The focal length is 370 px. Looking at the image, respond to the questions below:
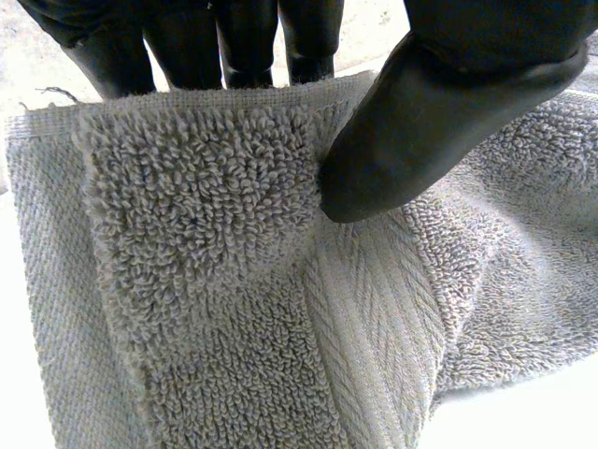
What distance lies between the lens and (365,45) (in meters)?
0.735

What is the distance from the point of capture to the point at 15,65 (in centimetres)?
53.8

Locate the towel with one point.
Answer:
[216, 310]

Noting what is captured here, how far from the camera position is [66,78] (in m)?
0.567
